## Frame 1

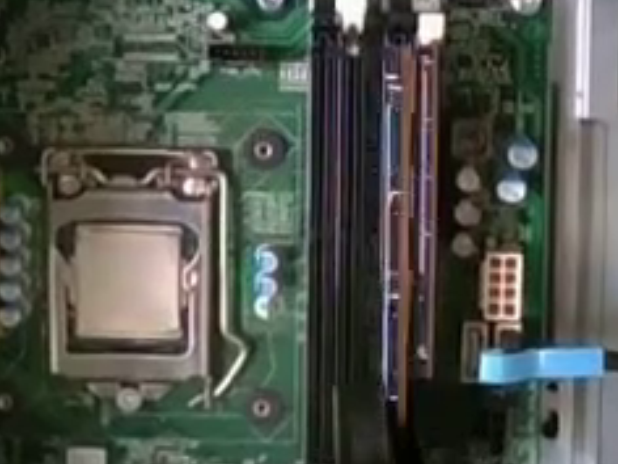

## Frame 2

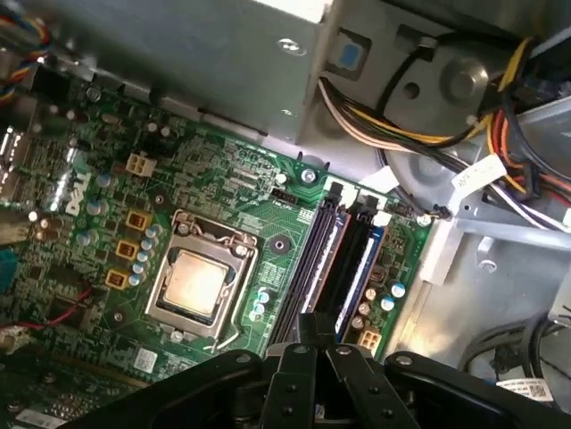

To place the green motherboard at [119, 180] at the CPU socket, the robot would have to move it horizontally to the right in the image.
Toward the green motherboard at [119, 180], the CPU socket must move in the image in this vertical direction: up.
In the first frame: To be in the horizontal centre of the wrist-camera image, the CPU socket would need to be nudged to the right.
